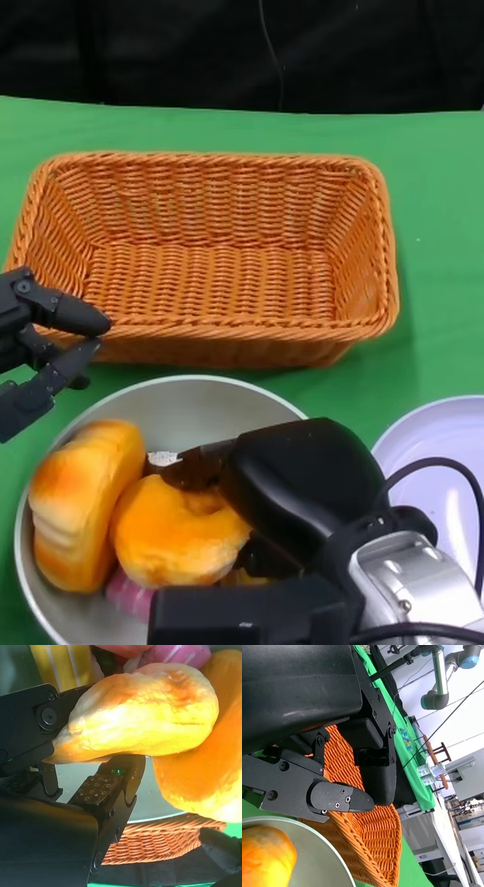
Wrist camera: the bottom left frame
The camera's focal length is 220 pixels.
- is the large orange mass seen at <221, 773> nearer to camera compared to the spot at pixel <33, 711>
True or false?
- False.
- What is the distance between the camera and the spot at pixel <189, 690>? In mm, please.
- Around 100 millimetres.
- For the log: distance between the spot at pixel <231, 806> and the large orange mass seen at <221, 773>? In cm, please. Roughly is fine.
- Roughly 2 centimetres in a straight line.
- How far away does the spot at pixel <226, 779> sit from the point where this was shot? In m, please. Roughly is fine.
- 0.13 metres.
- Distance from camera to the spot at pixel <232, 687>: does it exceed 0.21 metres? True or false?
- False.
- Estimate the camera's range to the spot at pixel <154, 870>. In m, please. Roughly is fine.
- Looks like 0.83 metres.
